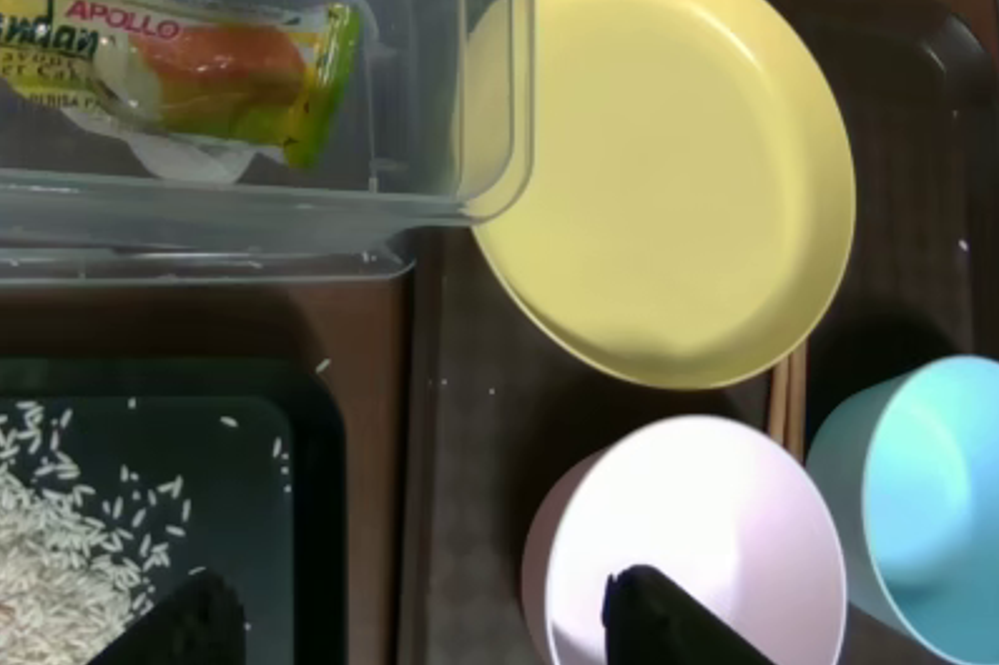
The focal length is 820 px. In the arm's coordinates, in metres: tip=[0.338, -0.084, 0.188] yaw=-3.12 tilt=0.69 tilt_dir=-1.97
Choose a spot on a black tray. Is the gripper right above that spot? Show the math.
Black tray: at (267, 535)
Where the gripper would land: (230, 512)
Error right in the picture ≈ 0.013 m
Error up in the picture ≈ -0.007 m
Picture right, in the arm's axes = (cos(yaw), sin(yaw)) = (cos(-3.12), sin(-3.12)) = (-1.000, -0.022)
Picture up, in the arm's axes = (-sin(yaw), cos(yaw)) = (0.022, -1.000)
Move = error right × picture right + error up × picture up = 0.013 × (-1.000, -0.022) + (-0.007) × (0.022, -1.000) = (-0.013, 0.007) m
New position = tip + move = (0.338, -0.084) + (-0.013, 0.007) = (0.325, -0.077) m
Distance to move = √((-0.013)² + 0.007²) = 0.015 m
Lined up (within 0.02 m)? 0.015 < 0.02, so yes
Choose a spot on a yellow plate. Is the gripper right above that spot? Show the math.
Yellow plate: at (668, 244)
Where the gripper would land: (230, 512)
Error right in the picture ≈ 0.173 m
Error up in the picture ≈ 0.107 m
Picture right, in the arm's axes = (cos(yaw), sin(yaw)) = (cos(-3.12), sin(-3.12)) = (-1.000, -0.022)
Picture up, in the arm's axes = (-sin(yaw), cos(yaw)) = (0.022, -1.000)
Move = error right × picture right + error up × picture up = 0.173 × (-1.000, -0.022) + 0.107 × (0.022, -1.000) = (-0.171, -0.111) m
New position = tip + move = (0.338, -0.084) + (-0.171, -0.111) = (0.167, -0.195) m
Distance to move = √((-0.171)² + (-0.111)²) = 0.204 m
Lined up (within 0.02 m)? 0.204 ≥ 0.02, so no
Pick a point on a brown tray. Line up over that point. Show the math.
Brown tray: at (513, 410)
Where the gripper would land: (230, 512)
Error right in the picture ≈ 0.104 m
Error up in the picture ≈ 0.038 m
Picture right, in the arm's axes = (cos(yaw), sin(yaw)) = (cos(-3.12), sin(-3.12)) = (-1.000, -0.022)
Picture up, in the arm's axes = (-sin(yaw), cos(yaw)) = (0.022, -1.000)
Move = error right × picture right + error up × picture up = 0.104 × (-1.000, -0.022) + 0.038 × (0.022, -1.000) = (-0.103, -0.040) m
New position = tip + move = (0.338, -0.084) + (-0.103, -0.040) = (0.235, -0.124) m
Distance to move = √((-0.103)² + (-0.040)²) = 0.110 m
Lined up already (within 0.02 m)? 0.110 ≥ 0.02, so no
